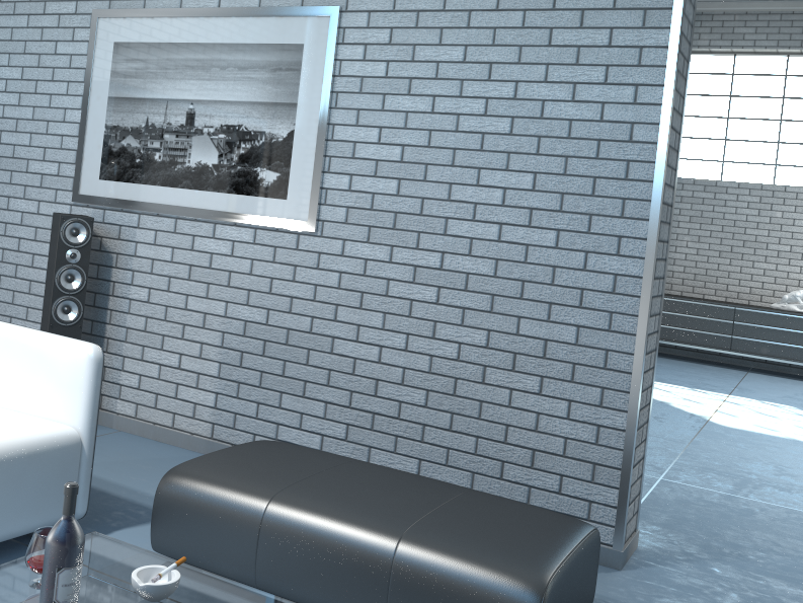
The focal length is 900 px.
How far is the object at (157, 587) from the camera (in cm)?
200.8
